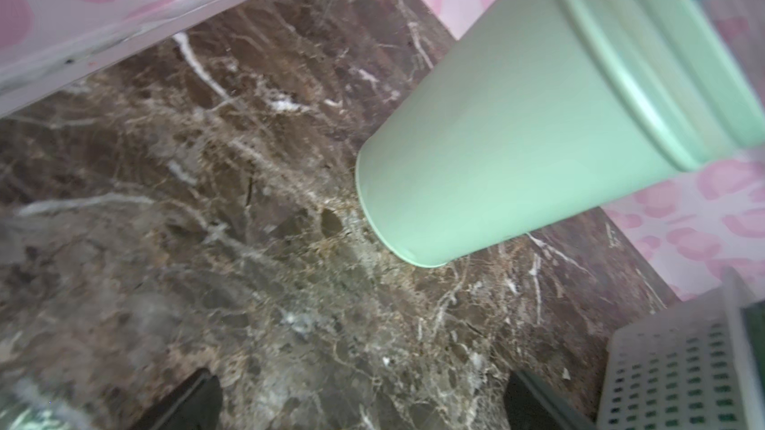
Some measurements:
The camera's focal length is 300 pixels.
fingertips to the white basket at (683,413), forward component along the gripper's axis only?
50 millimeters.
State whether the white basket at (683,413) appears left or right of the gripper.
Right.
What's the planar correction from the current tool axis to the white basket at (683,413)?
Right: 196 millimeters, down: 97 millimeters.
